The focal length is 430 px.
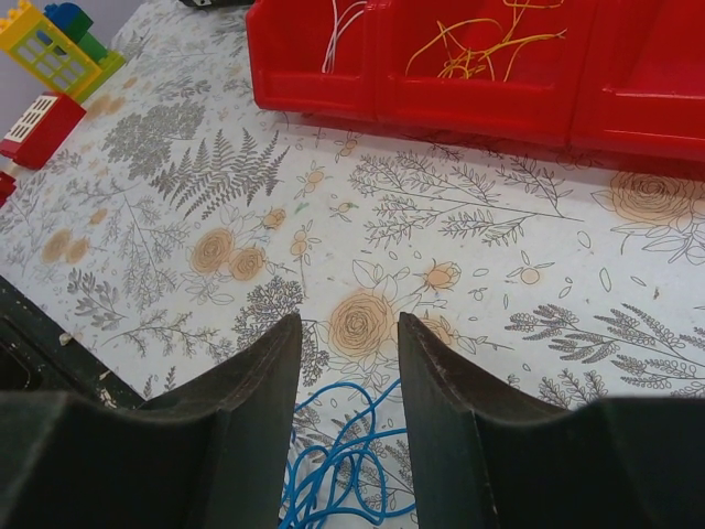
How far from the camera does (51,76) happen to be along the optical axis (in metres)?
0.543

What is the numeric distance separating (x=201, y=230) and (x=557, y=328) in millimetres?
272

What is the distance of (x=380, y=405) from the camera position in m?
0.227

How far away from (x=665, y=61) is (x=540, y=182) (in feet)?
0.332

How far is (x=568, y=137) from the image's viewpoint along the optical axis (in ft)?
0.723

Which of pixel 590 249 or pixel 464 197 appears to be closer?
pixel 590 249

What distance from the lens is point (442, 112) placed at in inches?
10.16

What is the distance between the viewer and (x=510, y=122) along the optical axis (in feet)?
0.774

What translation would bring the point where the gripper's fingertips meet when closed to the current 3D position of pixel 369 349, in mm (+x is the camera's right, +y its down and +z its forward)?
(11, 26, 94)

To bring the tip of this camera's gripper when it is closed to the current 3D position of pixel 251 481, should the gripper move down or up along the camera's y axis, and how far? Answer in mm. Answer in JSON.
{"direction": "down", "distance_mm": 19}

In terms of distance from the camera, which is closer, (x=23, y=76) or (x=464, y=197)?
(x=464, y=197)

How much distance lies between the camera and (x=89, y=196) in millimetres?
452

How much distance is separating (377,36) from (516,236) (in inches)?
5.74

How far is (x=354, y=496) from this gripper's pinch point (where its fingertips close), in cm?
11.1

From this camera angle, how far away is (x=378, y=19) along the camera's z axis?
257 millimetres

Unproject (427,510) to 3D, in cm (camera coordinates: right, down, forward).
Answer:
(1.6, 5.1, 9.0)

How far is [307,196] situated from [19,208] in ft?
1.344

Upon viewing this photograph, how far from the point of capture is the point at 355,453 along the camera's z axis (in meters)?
0.219

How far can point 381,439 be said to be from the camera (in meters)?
0.219

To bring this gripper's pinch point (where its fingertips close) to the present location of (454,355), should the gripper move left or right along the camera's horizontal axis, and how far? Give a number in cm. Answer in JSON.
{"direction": "right", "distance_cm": 2.6}

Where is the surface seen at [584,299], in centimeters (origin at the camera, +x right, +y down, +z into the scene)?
(11.3, 1.5, 21.0)

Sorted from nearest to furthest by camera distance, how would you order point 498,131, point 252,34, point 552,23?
point 498,131
point 552,23
point 252,34

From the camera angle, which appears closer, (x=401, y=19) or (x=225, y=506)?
(x=225, y=506)

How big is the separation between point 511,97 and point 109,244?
35.8 cm

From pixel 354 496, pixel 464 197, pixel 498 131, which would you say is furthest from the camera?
pixel 464 197

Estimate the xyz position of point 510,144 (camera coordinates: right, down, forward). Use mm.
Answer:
(98, -78, 269)

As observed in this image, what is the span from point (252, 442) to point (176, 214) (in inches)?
13.22
